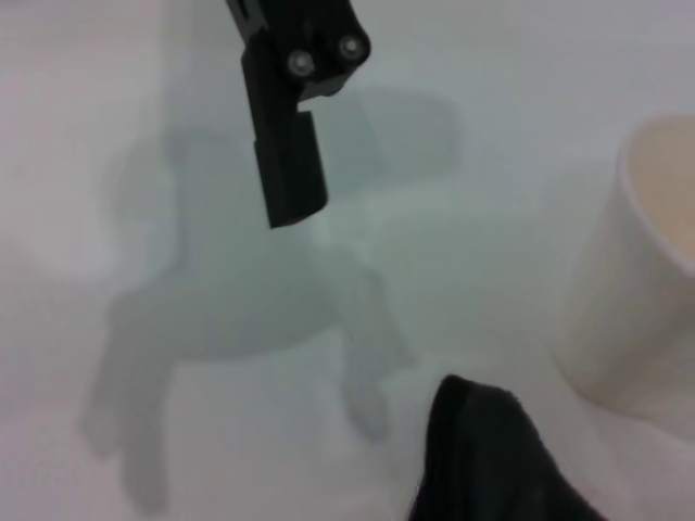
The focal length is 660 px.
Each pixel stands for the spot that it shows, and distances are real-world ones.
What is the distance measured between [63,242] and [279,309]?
0.086 m

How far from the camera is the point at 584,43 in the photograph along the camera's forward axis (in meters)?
0.362

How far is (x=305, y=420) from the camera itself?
8.82 inches

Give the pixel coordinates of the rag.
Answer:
(478,461)

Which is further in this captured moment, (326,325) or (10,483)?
(326,325)

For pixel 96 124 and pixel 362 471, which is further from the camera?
pixel 96 124

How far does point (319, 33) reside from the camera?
14.9 centimetres

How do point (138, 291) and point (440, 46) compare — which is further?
point (440, 46)

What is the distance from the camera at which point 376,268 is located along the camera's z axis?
0.861 ft

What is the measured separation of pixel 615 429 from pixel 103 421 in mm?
176

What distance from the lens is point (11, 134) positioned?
27.7 centimetres

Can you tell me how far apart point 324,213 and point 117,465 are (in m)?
0.124

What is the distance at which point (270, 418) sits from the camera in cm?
22.3

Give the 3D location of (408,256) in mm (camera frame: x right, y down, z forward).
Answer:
(22, -2, 268)

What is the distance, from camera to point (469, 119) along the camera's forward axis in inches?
12.50

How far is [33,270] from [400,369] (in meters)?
0.139

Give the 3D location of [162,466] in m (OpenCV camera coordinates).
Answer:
(-0.061, 0.065, 0.210)

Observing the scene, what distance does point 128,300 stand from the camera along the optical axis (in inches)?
9.49
